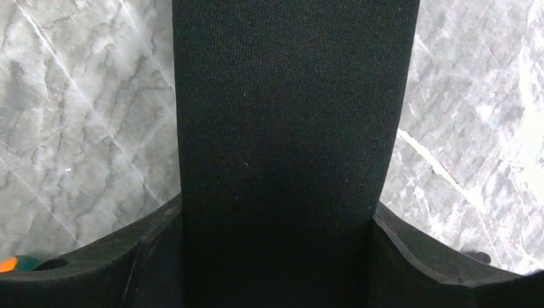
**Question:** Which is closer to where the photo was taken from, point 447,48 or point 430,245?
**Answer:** point 430,245

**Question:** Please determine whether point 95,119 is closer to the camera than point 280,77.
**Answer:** no

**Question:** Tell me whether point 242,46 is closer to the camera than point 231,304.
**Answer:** yes

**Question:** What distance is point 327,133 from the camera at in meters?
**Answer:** 0.106m

